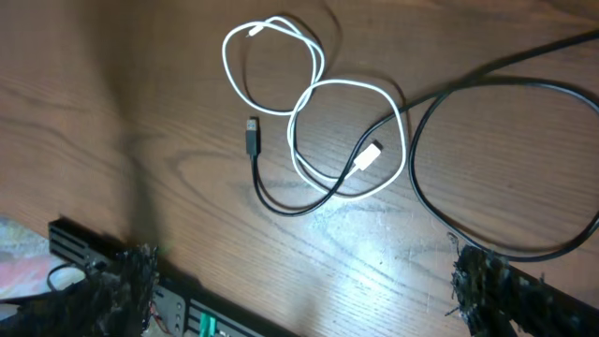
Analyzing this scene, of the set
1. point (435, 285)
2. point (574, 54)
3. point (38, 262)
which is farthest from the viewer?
point (38, 262)

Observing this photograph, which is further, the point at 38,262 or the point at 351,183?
the point at 38,262

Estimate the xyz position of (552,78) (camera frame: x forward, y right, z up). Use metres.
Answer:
(0.232, 0.197, 0.068)

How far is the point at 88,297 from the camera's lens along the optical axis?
72 mm

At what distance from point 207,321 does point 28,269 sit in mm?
799

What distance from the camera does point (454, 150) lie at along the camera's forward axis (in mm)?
268

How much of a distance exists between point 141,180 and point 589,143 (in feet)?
1.594

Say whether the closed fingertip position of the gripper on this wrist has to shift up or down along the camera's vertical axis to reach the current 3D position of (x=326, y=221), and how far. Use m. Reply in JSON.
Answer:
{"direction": "down", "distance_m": 0.024}

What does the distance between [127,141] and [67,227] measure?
0.218 meters

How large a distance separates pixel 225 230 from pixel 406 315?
0.231m

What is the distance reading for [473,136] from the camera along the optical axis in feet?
0.854

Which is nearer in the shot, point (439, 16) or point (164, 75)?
point (439, 16)

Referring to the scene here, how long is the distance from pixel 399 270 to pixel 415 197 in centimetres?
7.9

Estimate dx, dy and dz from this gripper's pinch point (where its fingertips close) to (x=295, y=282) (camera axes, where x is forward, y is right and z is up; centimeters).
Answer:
(26.8, -0.1, -10.3)

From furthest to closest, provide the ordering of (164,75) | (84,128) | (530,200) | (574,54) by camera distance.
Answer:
(84,128), (164,75), (530,200), (574,54)

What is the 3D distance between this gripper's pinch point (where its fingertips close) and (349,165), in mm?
219

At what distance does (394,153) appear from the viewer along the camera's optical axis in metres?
0.288

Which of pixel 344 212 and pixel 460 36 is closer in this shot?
pixel 460 36

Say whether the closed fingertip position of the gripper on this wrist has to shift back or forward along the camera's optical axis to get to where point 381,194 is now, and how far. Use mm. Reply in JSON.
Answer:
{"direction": "forward", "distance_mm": 206}

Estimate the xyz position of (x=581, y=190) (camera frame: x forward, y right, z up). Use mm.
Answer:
(239, 227, -19)

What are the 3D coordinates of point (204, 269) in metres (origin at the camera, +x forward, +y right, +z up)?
(0.416, -0.126, -0.140)

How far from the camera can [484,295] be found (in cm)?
7.5

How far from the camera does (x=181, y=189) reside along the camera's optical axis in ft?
1.317

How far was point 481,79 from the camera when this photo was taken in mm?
249

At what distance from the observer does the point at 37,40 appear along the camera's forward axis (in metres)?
0.450

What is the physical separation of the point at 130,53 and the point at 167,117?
9.6cm

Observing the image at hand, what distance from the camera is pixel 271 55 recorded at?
0.315m
